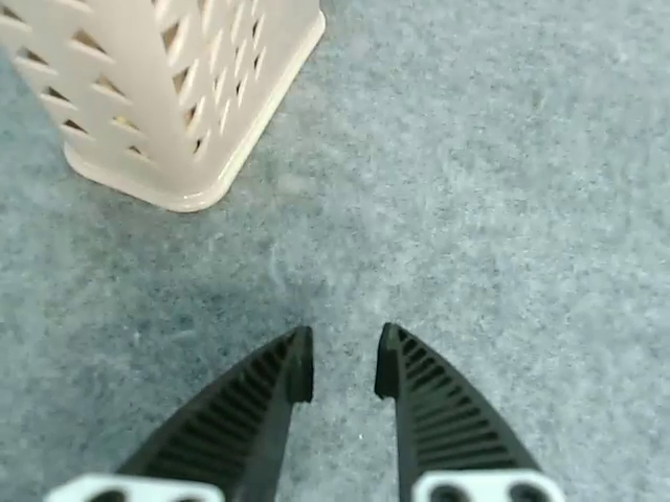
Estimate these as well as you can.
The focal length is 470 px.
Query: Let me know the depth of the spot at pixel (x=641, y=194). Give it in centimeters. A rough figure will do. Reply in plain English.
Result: The spot at pixel (x=641, y=194) sits 22 centimeters from the camera.
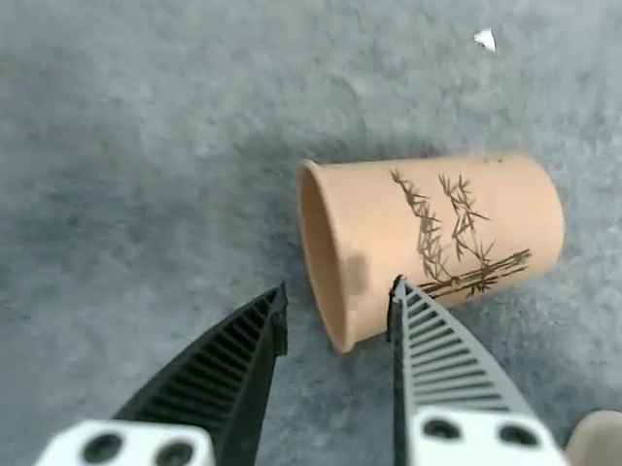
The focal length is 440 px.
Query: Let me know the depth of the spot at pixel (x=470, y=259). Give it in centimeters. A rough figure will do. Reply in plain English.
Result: The spot at pixel (x=470, y=259) sits 15 centimeters from the camera.
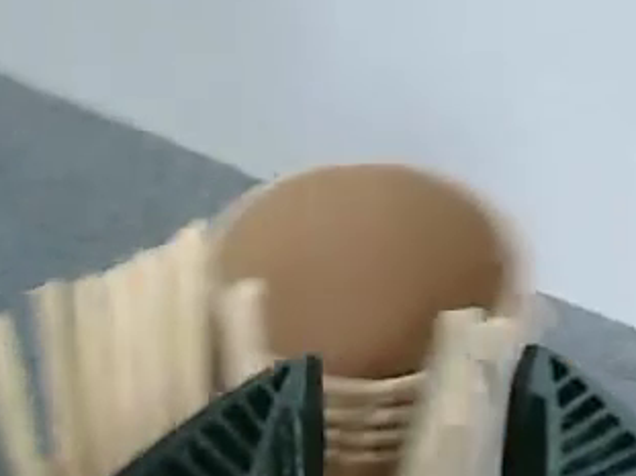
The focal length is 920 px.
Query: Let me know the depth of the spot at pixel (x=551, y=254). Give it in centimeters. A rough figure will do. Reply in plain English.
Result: The spot at pixel (x=551, y=254) sits 46 centimeters from the camera.
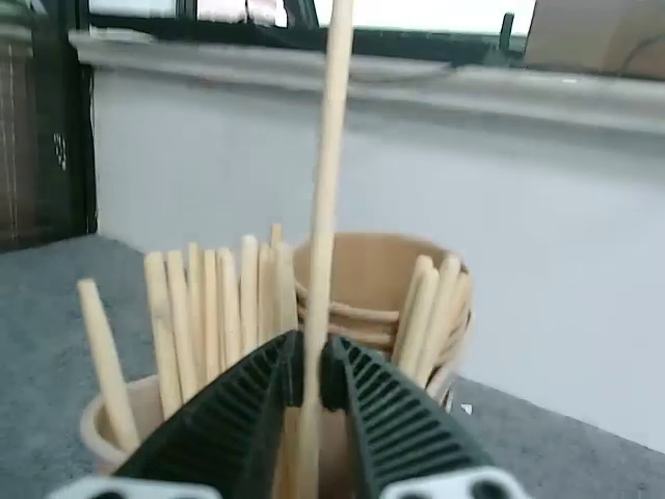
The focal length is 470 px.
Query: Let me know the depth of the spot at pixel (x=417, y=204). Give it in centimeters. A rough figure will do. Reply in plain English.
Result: The spot at pixel (x=417, y=204) sits 42 centimeters from the camera.
